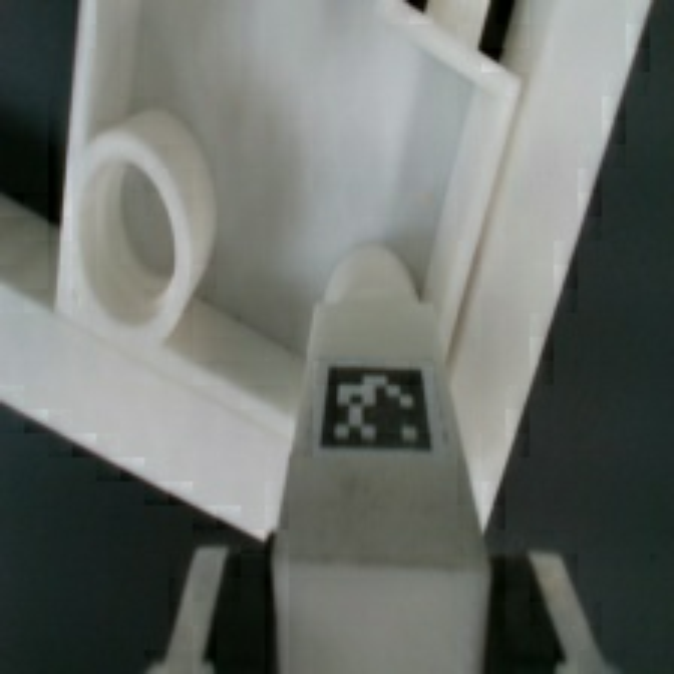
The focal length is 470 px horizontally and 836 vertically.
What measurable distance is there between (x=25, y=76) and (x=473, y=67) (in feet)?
0.427

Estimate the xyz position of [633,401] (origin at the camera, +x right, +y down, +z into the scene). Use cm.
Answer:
(9.9, 1.3, 16.2)

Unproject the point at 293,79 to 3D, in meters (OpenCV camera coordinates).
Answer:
(-0.014, -0.042, 0.141)

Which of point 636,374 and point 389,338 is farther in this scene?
point 636,374

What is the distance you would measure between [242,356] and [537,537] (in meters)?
0.112

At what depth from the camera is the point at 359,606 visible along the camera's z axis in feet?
0.215

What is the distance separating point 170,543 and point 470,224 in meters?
0.126

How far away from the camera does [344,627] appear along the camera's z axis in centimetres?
6.6

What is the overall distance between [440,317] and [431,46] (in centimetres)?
3.9

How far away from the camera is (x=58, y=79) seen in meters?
0.143

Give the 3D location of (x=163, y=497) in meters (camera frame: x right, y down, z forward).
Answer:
(-0.065, 0.034, 0.173)

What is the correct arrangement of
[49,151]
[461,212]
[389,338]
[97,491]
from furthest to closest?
[97,491], [49,151], [461,212], [389,338]

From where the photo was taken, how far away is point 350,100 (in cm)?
14.2

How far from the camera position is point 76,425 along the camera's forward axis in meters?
0.137

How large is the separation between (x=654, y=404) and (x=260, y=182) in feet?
0.453

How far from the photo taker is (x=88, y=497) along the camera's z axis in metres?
0.173

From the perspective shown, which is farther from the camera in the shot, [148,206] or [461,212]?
[148,206]

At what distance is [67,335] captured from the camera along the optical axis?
0.133 metres

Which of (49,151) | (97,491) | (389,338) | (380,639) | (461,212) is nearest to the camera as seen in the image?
(380,639)

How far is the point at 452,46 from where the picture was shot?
0.115m

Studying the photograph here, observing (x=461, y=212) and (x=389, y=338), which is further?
(x=461, y=212)

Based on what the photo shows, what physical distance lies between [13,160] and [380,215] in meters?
0.115

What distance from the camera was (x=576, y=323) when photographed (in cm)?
15.6
